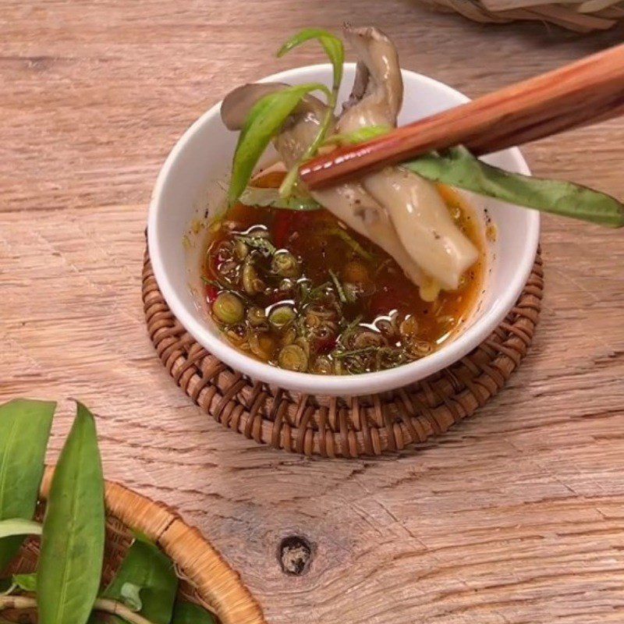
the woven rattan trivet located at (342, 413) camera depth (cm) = 33
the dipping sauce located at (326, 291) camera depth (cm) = 34
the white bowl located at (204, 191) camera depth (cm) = 35
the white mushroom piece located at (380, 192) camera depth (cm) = 30
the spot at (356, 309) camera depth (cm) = 34
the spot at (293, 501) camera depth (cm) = 33
